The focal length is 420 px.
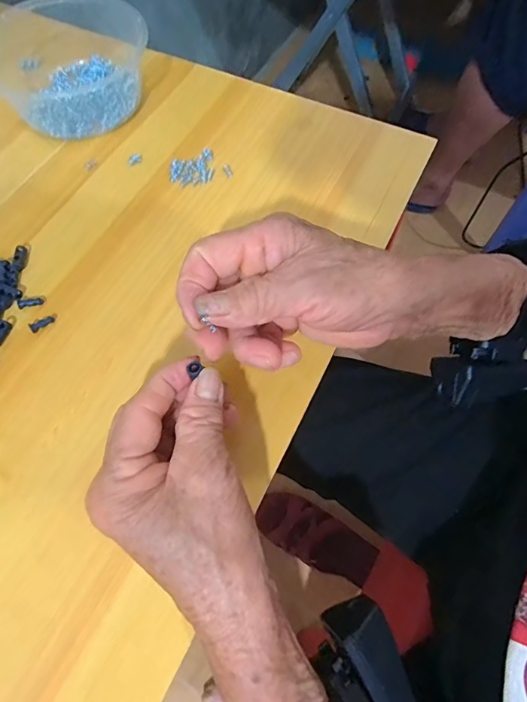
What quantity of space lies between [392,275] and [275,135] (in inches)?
8.98

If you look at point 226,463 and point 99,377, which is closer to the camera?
point 226,463

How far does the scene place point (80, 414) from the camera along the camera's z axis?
0.857 ft

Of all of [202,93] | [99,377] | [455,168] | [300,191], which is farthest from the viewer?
[455,168]

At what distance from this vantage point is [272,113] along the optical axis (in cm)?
38.3

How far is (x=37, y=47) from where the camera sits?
0.411 m

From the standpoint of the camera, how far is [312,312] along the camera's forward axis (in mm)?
205

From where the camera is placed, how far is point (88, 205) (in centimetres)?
33.7

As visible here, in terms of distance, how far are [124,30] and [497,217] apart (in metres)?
0.905

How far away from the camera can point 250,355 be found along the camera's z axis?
221 millimetres

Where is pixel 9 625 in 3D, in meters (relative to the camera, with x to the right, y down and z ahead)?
(-0.132, 0.143, 0.212)

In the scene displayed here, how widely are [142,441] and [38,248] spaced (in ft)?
0.683

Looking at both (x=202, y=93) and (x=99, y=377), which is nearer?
(x=99, y=377)

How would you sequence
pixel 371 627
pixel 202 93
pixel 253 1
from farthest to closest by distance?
pixel 253 1 > pixel 202 93 > pixel 371 627

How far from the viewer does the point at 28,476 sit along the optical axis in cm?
24.4

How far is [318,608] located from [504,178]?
97.3cm

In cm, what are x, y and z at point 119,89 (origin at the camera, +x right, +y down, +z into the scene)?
(-12.9, -23.3, 37.5)

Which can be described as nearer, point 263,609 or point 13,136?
point 263,609

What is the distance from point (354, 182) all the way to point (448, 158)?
576 millimetres

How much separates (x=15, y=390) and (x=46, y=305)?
6.5 cm

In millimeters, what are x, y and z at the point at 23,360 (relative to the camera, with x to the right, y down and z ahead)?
(-160, 6, 276)

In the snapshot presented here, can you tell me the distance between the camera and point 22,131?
14.56 inches

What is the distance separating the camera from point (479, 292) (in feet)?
0.749
